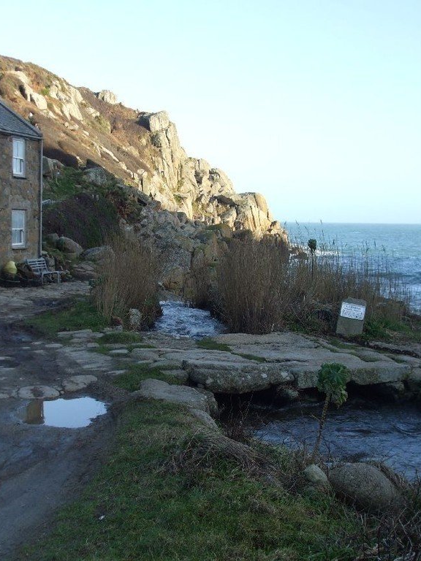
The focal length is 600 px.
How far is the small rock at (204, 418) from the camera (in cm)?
637.1
